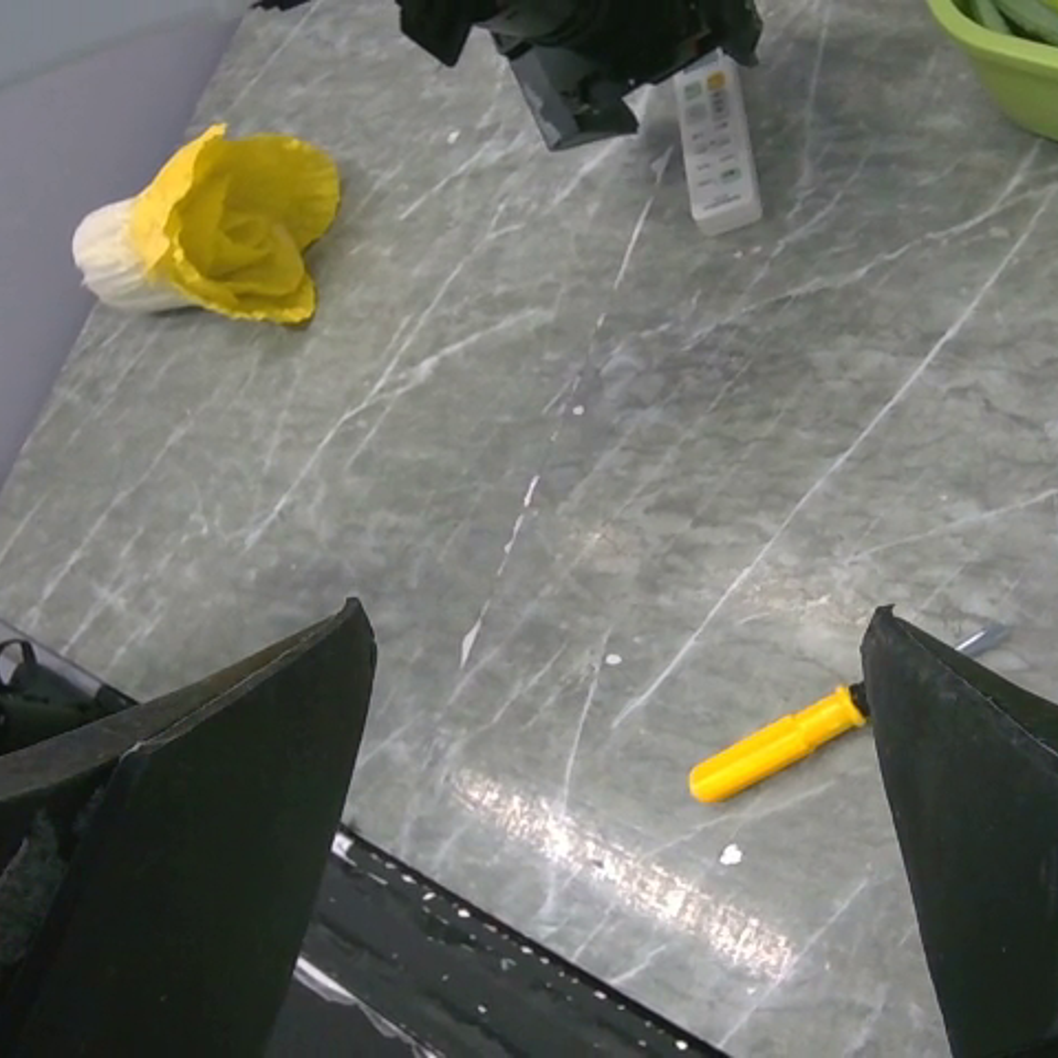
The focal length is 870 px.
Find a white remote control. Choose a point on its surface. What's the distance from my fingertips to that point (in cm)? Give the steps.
Where the fingertips would meet: pixel (613, 632), depth: about 14.9 cm
White remote control: pixel (724, 188), depth: about 46.4 cm
Ahead = object depth - fingertip depth = 46.4 - 14.9 = 31.5 cm
Right of the fingertips: about 4.8 cm
Down from the fingertips: about -19.9 cm
Distance = sqrt(ahead^2 + right^2 + down^2) = sqrt(31.5^2 + 4.8^2 + (-19.9)^2) = 37.6 cm
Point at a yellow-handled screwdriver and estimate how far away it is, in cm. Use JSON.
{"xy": [783, 743], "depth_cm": 36.4}
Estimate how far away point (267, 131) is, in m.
0.702
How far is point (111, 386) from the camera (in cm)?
68.1
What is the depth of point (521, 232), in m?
0.544
